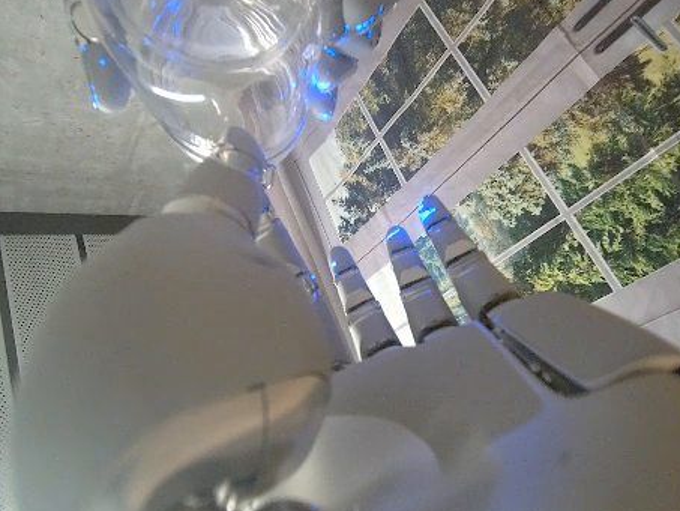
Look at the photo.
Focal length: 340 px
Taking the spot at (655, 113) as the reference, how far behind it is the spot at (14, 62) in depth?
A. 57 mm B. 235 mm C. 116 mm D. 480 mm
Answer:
D. 480 mm
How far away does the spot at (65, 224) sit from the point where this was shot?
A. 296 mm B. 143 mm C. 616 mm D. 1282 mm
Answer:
D. 1282 mm
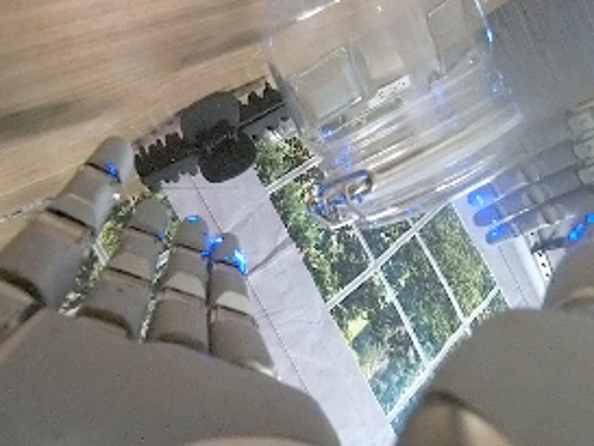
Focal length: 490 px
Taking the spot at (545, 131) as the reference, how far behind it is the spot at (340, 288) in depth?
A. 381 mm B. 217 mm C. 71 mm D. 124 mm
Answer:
A. 381 mm
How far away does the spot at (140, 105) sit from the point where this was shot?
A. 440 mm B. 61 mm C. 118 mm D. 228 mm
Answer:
D. 228 mm
